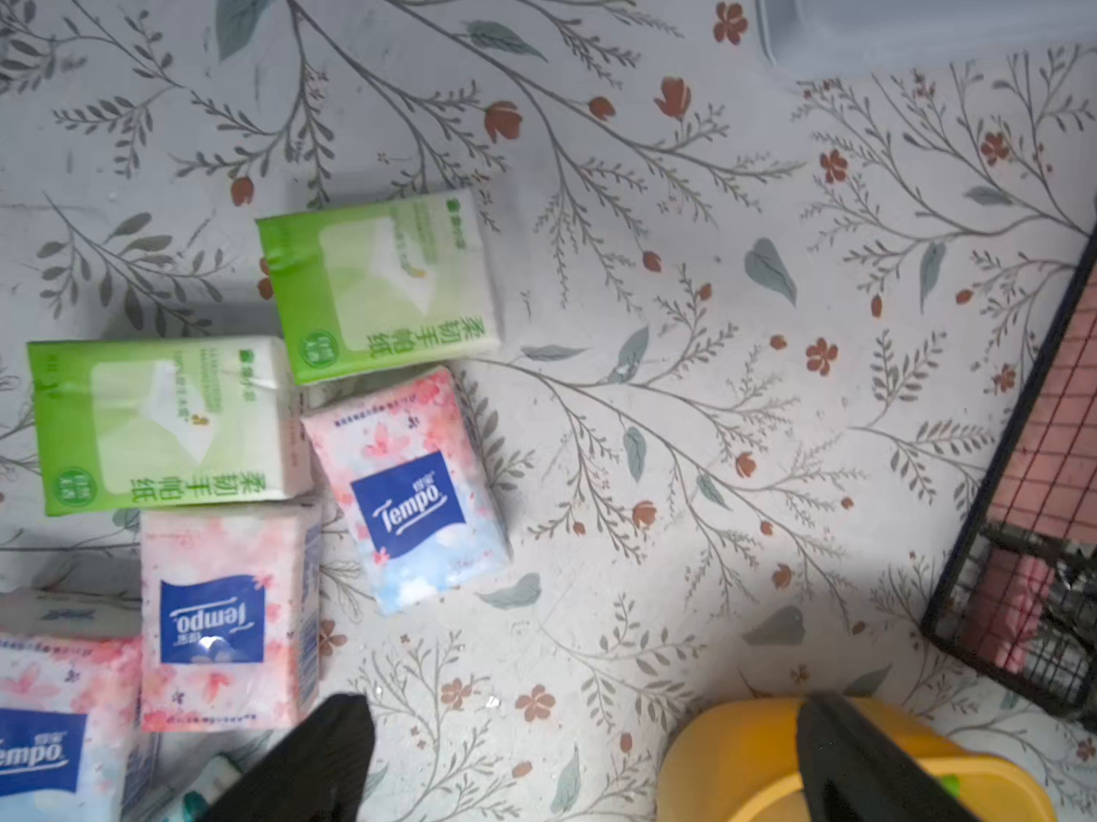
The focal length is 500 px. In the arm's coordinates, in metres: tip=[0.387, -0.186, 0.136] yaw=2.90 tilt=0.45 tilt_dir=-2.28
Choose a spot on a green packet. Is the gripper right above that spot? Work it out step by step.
Green packet: at (166, 420)
Where the gripper would land: (515, 542)
Gap right in the picture ≈ -0.116 m
Gap up in the picture ≈ 0.052 m
Picture right, in the arm's axes = (cos(yaw), sin(yaw)) = (cos(2.90), sin(2.90)) = (-0.971, 0.239)
Picture up, in the arm's axes = (-sin(yaw), cos(yaw)) = (-0.239, -0.971)
Move = gap right × picture right + gap up × picture up = -0.116 × (-0.971, 0.239) + 0.052 × (-0.239, -0.971) = (0.100, -0.078) m
Goal = tip + move = (0.387, -0.186) + (0.100, -0.078) = (0.487, -0.264) m
Length of the move = √(0.100² + (-0.078)²) = 0.127 m
Lined up (within 0.02 m)? 0.127 ≥ 0.02, so no
